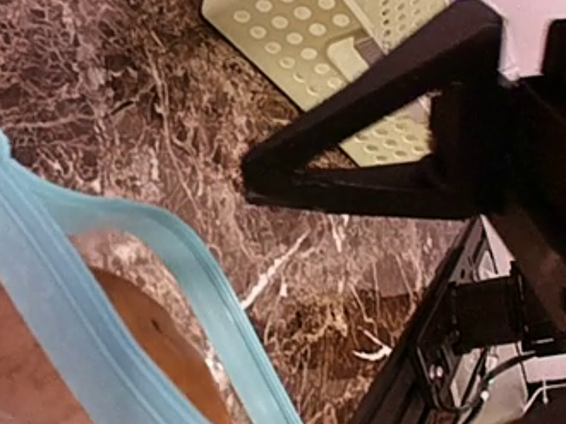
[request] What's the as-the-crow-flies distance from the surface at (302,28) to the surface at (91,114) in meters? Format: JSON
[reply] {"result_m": 0.134}
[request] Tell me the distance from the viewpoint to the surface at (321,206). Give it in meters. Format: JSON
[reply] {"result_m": 0.160}
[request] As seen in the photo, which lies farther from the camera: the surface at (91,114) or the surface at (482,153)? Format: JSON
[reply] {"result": "surface at (91,114)"}
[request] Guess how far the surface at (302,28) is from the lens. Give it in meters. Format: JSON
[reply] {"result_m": 0.320}
